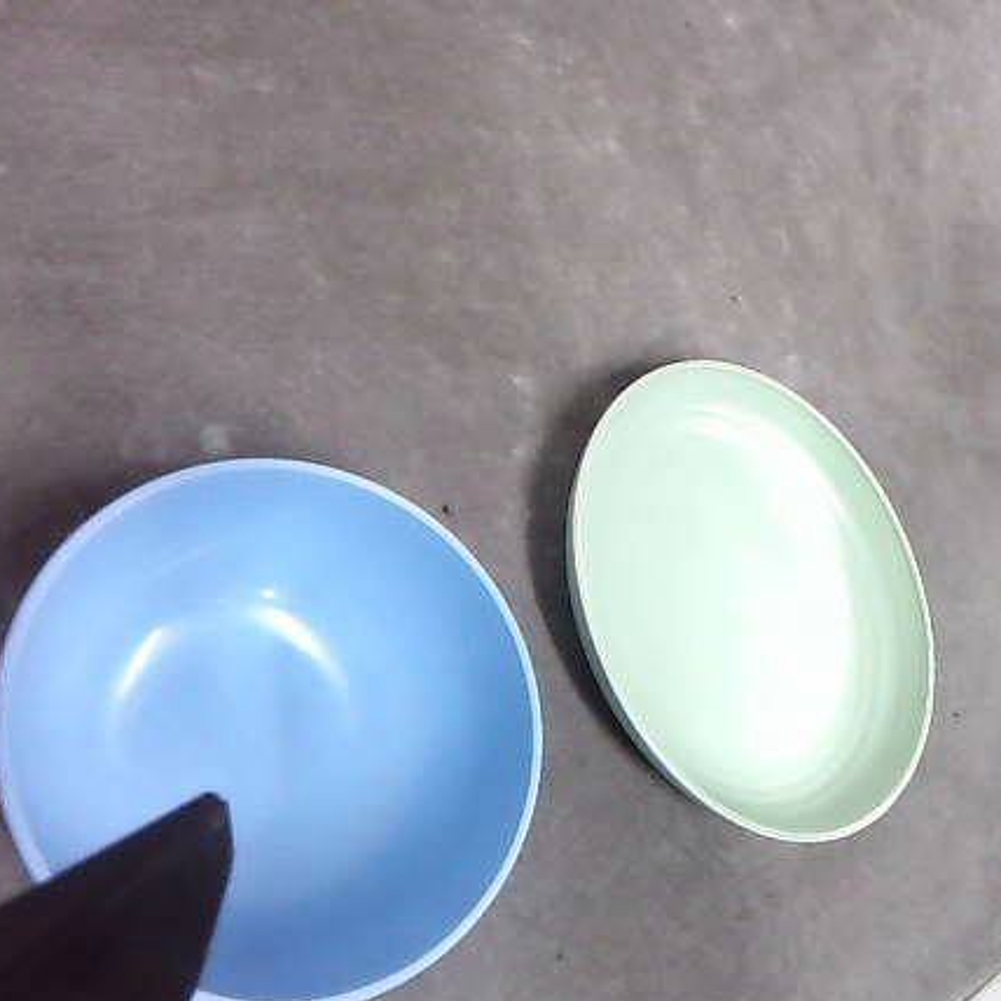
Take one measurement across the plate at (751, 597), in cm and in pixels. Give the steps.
True size ≈ 19.8 cm
Edges: (678, 364), (821, 841)
Size in pixels = √((821 - 678)² + (841 - 364)²) = 498 px
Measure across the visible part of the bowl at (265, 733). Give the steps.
True size ≈ 13.6 cm
Edges: (53, 557), (489, 899)
Size in pixels = √((489 - 53)² + (899 - 557)²) = 554 px
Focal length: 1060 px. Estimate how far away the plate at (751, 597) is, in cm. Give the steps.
Depth = focal length · true size / size in pixels = 1060 · 19.8 / 498 = 42.1 cm
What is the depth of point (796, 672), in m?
0.46
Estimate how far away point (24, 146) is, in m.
0.32
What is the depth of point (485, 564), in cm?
37.8
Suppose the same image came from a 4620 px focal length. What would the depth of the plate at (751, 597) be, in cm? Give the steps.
Depth = focal length · true size / size in pixels = 4620 · 19.8 / 498 = 183.7 cm
